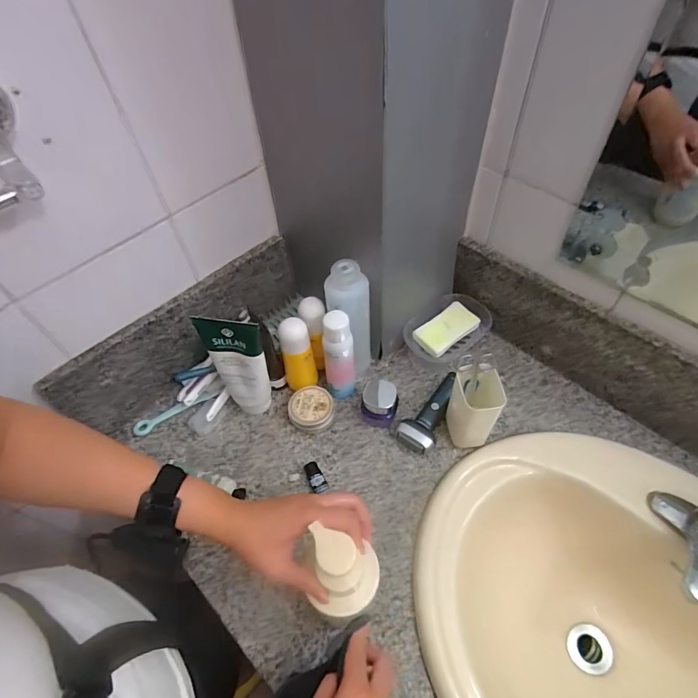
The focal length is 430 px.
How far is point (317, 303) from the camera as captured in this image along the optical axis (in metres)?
0.616

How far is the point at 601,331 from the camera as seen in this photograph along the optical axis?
0.601 m

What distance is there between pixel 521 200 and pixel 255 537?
0.528 metres

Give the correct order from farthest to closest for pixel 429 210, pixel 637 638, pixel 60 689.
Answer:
pixel 429 210, pixel 637 638, pixel 60 689

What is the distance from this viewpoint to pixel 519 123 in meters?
0.533

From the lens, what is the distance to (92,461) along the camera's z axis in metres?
0.386

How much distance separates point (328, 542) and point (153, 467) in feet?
0.597

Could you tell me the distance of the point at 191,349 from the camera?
0.687 m

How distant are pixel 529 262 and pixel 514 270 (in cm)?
2.7

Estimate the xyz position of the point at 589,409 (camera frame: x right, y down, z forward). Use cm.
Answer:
(37.1, 9.3, 66.2)

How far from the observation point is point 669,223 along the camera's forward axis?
2.927 feet

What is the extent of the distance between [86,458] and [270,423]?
0.996ft

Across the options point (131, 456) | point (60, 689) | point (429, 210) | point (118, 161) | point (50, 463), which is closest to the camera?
point (60, 689)

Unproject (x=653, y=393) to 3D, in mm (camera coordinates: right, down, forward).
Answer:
(423, 62, 599)

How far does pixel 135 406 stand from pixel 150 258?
0.231m

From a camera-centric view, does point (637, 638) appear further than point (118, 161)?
Yes

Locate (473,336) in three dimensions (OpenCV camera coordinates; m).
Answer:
(0.208, -0.022, 0.720)

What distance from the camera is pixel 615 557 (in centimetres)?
58.8

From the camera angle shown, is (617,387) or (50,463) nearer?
(50,463)

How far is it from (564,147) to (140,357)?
2.037 feet

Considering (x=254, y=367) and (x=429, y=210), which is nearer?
(x=254, y=367)

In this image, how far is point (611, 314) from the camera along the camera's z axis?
0.580 meters

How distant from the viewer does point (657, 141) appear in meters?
0.820
